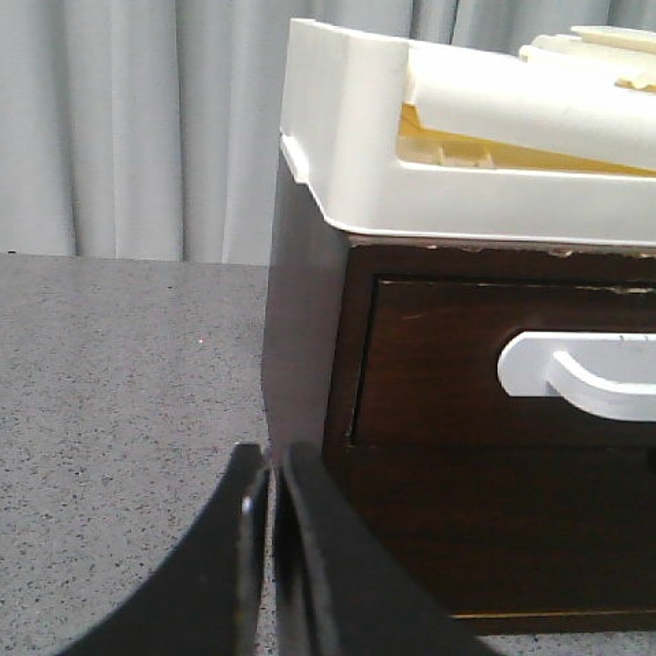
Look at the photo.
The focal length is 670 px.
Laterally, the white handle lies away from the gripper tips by 15 centimetres to the right.
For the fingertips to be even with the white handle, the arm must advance 16 centimetres.
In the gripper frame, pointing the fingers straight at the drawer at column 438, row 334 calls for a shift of 7 centimetres to the right and 4 centimetres down.
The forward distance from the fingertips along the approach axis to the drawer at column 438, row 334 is 16 centimetres.
